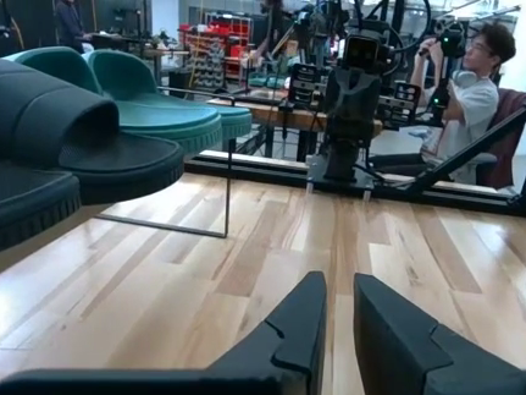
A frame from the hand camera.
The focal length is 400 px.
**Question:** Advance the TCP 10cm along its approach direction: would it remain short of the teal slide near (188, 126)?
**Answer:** Yep

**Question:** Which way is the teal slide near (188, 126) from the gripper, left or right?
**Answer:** Left

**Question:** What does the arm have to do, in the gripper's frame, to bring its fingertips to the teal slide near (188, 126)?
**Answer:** Left 10.3cm; up 2.2cm; forward 21.3cm

